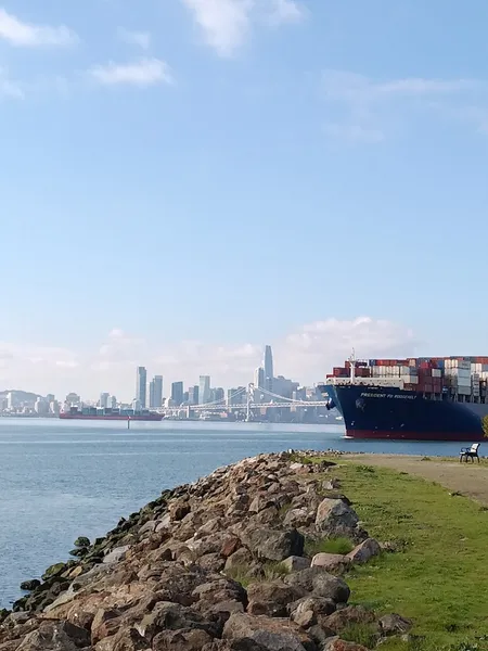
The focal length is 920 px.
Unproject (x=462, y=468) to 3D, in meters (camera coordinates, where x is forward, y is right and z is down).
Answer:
(29.55, 7.01, 4.58)

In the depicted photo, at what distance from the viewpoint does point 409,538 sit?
538 inches

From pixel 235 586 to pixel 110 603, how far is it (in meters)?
1.89

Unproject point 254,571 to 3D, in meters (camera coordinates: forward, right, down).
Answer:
(11.85, 0.13, 3.16)

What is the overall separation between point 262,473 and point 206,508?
556 cm

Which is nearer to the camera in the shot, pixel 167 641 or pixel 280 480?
pixel 167 641

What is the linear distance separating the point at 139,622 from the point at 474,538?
6399 millimetres

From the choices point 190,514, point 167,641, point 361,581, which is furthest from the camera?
point 190,514

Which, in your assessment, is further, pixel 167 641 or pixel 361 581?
pixel 361 581

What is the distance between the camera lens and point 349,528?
13.6 metres

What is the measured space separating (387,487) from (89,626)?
12.6 meters

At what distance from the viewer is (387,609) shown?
9.59m

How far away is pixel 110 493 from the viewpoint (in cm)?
4631

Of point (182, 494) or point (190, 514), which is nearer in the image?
point (190, 514)

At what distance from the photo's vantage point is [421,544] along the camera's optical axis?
13367 millimetres

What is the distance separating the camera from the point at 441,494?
20016mm

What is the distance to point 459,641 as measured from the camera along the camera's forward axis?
8.45 metres

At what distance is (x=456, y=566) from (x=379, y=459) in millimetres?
23629

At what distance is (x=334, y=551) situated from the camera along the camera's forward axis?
12.7 m

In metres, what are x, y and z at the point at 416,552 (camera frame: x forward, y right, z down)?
(12.73, 2.39, 3.14)

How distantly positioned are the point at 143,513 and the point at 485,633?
2342cm

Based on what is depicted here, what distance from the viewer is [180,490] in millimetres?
37062

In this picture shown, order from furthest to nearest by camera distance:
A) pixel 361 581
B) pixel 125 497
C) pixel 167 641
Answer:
pixel 125 497
pixel 361 581
pixel 167 641
